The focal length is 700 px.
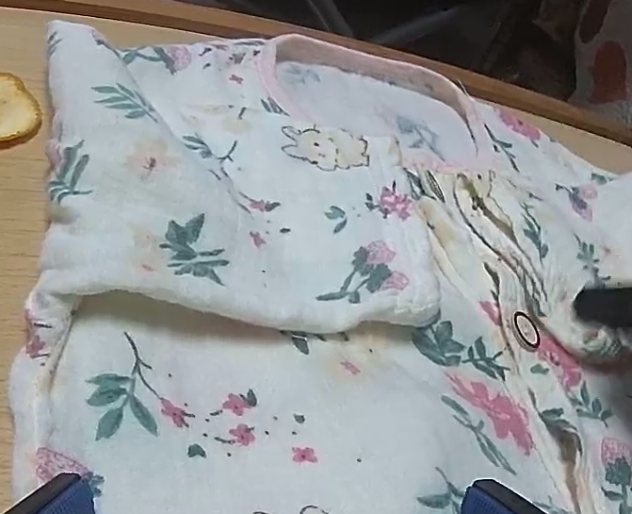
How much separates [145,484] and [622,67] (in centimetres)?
111.6

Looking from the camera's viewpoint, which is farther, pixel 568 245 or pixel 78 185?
pixel 568 245

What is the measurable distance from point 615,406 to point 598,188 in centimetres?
16.1

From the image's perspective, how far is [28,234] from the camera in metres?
0.203

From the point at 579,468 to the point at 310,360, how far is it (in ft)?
0.307

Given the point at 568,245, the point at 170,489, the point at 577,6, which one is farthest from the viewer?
the point at 577,6

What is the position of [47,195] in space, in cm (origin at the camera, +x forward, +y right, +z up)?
(21.7, -8.6, 2.1)

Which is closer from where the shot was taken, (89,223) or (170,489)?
(170,489)

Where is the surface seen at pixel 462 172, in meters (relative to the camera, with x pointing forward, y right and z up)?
(0.313, 0.066, 0.038)

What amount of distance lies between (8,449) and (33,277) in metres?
0.057

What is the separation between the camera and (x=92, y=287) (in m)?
0.173

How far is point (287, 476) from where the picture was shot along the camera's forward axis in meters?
0.173

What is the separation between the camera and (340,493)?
169 millimetres

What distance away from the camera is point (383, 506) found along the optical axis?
0.166m

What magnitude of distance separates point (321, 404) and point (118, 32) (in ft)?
0.655

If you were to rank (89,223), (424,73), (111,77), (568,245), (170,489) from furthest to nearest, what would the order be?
(424,73) > (568,245) > (111,77) > (89,223) > (170,489)

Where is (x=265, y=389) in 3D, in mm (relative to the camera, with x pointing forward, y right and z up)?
(191, -14, -36)

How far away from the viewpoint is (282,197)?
247mm

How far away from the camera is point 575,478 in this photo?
20.7 centimetres

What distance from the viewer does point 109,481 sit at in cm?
15.3

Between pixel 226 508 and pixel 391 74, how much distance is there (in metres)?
0.255

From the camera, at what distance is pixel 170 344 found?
18.6 centimetres
